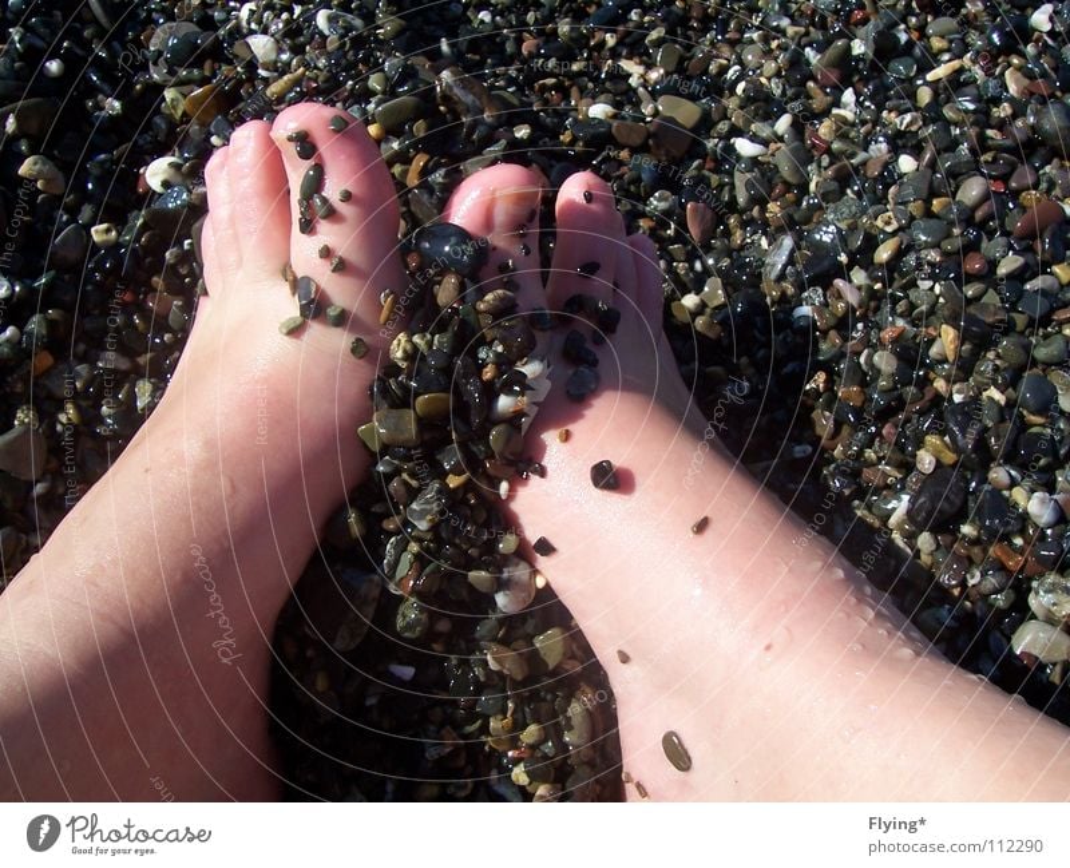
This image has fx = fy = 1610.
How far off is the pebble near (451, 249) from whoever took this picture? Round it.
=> roughly 39 centimetres
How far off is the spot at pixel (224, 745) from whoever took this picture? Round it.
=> roughly 38 centimetres
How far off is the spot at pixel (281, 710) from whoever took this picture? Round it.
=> roughly 39 centimetres
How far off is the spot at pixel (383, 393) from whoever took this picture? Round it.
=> roughly 39 centimetres
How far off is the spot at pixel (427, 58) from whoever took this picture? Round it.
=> roughly 43 centimetres
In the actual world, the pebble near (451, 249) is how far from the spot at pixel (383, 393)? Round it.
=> roughly 4 centimetres
